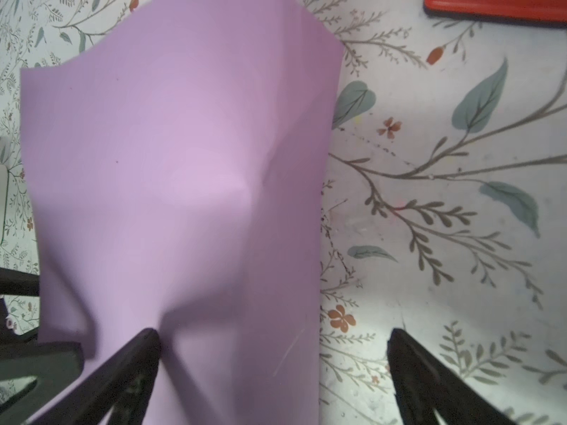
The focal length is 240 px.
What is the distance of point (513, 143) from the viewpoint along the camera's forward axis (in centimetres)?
10.8

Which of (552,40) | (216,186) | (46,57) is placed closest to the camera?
(216,186)

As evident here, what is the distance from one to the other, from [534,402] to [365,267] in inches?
3.20

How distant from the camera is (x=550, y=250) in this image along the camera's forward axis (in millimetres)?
103

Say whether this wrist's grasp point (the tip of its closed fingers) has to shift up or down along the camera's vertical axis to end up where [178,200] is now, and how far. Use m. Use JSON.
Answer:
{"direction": "up", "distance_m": 0.053}

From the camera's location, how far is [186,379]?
0.309 feet

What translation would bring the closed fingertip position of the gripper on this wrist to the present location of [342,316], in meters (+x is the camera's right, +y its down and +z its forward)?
(0.038, 0.007, 0.043)

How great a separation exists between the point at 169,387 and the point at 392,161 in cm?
14.3

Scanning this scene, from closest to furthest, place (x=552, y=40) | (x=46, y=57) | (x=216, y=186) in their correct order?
(x=216, y=186) → (x=552, y=40) → (x=46, y=57)

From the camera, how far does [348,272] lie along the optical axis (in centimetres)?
13.7

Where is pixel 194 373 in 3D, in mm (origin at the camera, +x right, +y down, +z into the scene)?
(-35, 59, 93)

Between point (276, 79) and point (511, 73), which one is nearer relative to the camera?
point (276, 79)

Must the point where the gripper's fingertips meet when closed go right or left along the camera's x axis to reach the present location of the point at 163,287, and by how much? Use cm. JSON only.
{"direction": "left", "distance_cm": 4.5}

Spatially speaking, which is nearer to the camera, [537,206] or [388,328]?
[537,206]

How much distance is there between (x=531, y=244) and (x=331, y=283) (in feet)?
0.293

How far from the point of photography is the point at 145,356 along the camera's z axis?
8.4 centimetres

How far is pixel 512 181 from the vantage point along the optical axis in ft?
0.355

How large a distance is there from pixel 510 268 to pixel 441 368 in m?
0.066

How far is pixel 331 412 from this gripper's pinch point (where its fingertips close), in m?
0.081

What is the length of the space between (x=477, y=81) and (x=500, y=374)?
0.125m

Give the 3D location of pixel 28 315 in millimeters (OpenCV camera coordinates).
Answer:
(-348, 131, 313)

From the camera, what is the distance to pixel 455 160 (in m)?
0.117

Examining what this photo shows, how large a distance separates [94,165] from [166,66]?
0.055 metres

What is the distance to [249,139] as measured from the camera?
81mm

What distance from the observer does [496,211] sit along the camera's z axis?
0.363ft

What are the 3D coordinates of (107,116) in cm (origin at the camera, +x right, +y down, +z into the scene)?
(-7.6, -3.9, 9.9)
